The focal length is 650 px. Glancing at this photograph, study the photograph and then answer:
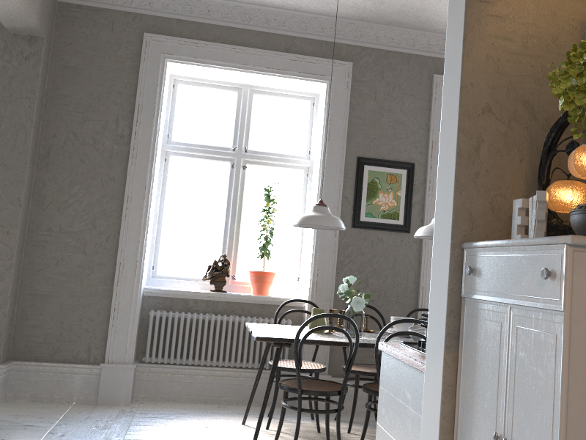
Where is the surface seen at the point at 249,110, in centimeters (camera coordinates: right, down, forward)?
(-39, -99, 587)

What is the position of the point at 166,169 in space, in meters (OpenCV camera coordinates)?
(-1.10, -0.45, 5.75)

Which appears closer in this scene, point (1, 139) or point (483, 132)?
point (483, 132)

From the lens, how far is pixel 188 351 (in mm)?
5507

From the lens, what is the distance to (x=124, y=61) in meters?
5.37

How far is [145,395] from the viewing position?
5.42 metres

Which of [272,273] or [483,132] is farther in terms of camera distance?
[272,273]

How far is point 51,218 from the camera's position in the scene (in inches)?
206

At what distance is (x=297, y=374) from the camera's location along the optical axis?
390cm

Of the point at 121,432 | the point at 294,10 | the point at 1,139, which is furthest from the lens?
the point at 294,10

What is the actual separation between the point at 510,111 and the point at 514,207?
0.38 metres

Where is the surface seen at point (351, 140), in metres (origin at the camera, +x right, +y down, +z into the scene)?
(0.51, -0.69, 5.58)

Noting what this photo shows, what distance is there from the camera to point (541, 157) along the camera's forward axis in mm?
2110

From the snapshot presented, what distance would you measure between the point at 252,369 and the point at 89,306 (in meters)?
1.41

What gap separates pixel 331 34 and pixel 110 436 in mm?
3599

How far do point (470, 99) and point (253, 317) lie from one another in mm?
3703

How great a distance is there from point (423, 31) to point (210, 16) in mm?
1828

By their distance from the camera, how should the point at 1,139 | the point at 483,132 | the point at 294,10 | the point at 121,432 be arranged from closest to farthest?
the point at 483,132 → the point at 121,432 → the point at 1,139 → the point at 294,10

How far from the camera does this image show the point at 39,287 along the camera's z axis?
518 centimetres

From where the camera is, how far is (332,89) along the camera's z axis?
555cm

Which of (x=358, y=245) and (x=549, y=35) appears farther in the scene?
(x=358, y=245)

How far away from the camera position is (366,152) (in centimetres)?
559

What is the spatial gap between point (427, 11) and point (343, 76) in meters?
0.90
